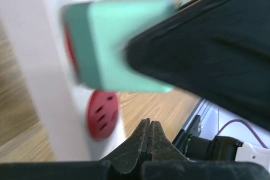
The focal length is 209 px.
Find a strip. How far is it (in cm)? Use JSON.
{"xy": [46, 77], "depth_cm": 10.5}
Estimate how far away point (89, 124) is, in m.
0.12
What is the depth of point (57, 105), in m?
0.11
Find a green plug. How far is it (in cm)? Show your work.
Position in the image: (120, 45)
Edges: (119, 0), (119, 91)
Span in the image = 91 - 0 = 91 px
Physical span: about 3.9 cm
Distance from the camera = focal length * physical span / span in the image = 209 * 3.9 / 91 = 9.0 cm
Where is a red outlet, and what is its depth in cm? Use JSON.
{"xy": [101, 114], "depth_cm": 12.1}
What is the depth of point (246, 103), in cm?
7.2
